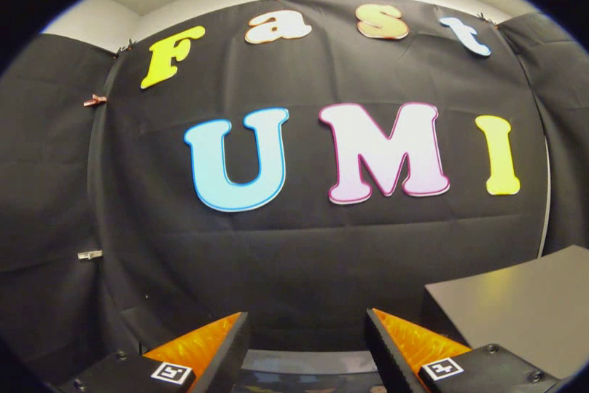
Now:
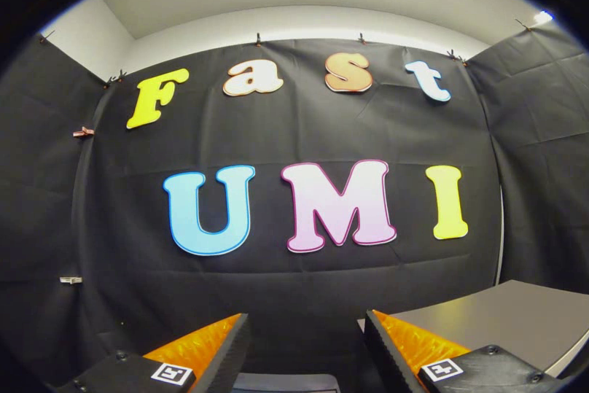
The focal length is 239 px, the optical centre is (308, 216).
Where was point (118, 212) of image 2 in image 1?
[136, 174]
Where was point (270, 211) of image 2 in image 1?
[307, 156]
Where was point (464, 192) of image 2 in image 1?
[515, 146]
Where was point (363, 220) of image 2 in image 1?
[414, 167]
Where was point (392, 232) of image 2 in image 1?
[445, 182]
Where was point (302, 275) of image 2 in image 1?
[345, 230]
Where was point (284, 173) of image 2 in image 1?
[322, 114]
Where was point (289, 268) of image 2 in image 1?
[330, 223]
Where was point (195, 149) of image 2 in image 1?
[218, 97]
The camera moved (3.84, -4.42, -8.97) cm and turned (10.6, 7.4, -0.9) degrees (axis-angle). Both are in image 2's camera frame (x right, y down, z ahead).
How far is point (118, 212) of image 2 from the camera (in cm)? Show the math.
In image 1: (136, 174)
Lens distortion: too large to triangulate
Depth by eye ≈ 70.6 cm
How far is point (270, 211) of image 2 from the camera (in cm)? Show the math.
In image 1: (307, 156)
Lens distortion: too large to triangulate
Depth by eye ≈ 74.8 cm
